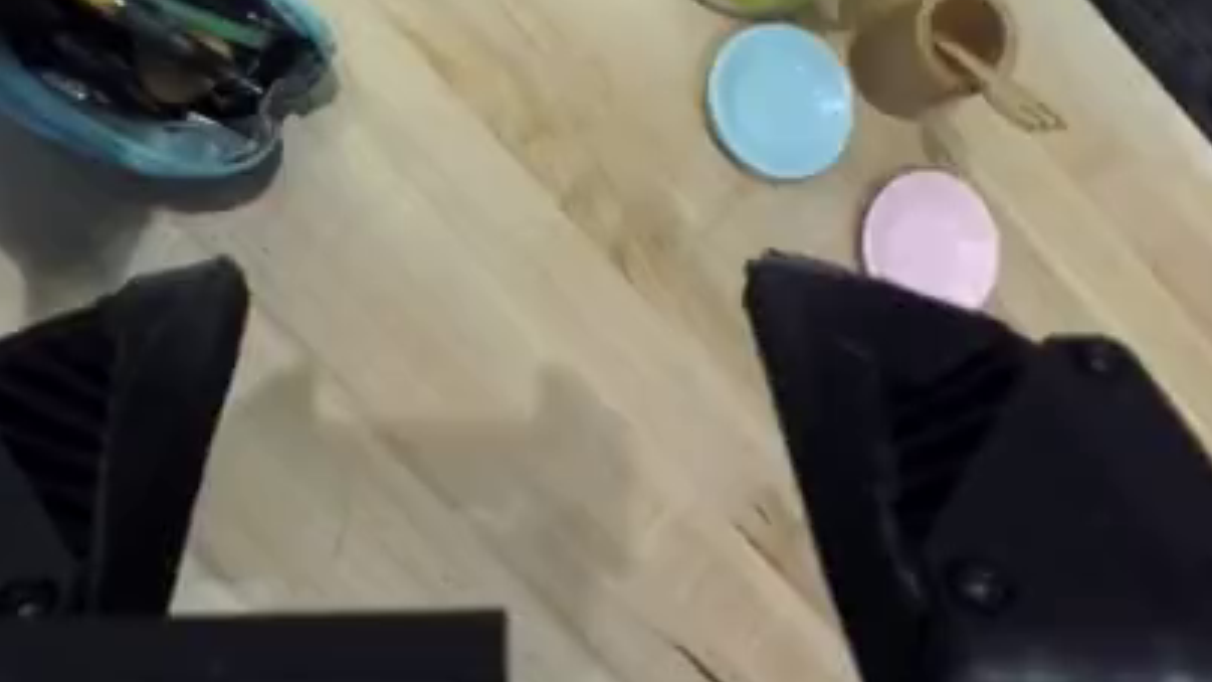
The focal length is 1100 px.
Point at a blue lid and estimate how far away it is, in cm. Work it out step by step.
Position in the image: (782, 86)
Opposite edges: (780, 25), (780, 179)
Size in pixels = 179 - 25 = 154 px
Physical size: about 7.8 cm
Distance from the camera = focal length * physical size / size in pixels = 1100 * 7.8 / 154 = 55.7 cm
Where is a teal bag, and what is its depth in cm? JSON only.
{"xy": [164, 149], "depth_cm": 41.9}
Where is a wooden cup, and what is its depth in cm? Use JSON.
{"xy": [902, 13], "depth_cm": 54.2}
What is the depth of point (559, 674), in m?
0.50
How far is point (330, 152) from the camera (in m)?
0.51
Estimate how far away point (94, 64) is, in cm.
45.2
